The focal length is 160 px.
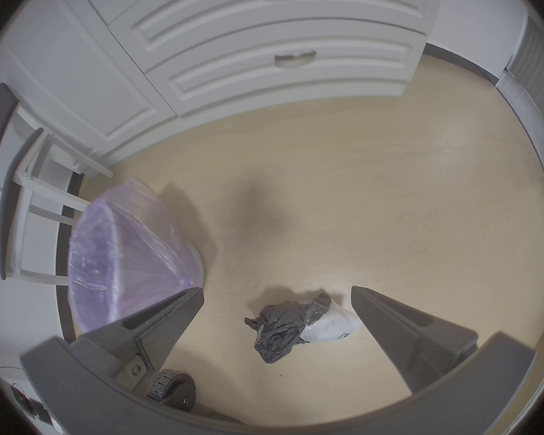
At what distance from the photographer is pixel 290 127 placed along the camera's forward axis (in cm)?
43.7

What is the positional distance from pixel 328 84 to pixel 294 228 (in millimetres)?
450

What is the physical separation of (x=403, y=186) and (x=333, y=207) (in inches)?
7.97

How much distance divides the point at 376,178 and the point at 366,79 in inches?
12.99

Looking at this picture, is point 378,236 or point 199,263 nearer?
point 378,236

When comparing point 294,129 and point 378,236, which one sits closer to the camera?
point 378,236

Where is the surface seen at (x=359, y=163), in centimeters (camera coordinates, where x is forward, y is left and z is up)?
(37.3, -22.6, 13.9)

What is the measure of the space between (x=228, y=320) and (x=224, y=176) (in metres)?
0.369

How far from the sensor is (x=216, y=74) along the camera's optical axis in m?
0.328

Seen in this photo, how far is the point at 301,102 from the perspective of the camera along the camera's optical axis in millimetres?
457

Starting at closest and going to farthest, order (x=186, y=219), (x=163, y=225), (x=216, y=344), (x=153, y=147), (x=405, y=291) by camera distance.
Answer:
(x=163, y=225)
(x=405, y=291)
(x=216, y=344)
(x=186, y=219)
(x=153, y=147)

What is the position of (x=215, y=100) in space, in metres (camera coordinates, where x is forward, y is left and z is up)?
(0.410, 0.175, 0.359)

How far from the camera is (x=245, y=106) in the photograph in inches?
18.24

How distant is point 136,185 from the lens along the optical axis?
0.258 metres

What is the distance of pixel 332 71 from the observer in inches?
13.34

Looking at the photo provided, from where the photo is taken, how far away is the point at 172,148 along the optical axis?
0.512m

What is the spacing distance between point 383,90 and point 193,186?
70.5 cm

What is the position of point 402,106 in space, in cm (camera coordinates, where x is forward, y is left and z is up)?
(39.4, -46.4, 38.9)

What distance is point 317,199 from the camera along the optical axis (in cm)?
37.1

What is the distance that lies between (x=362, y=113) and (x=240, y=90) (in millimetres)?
384

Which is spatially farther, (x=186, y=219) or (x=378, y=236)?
(x=186, y=219)

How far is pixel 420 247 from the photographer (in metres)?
0.297

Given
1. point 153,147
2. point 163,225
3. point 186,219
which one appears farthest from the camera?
point 153,147
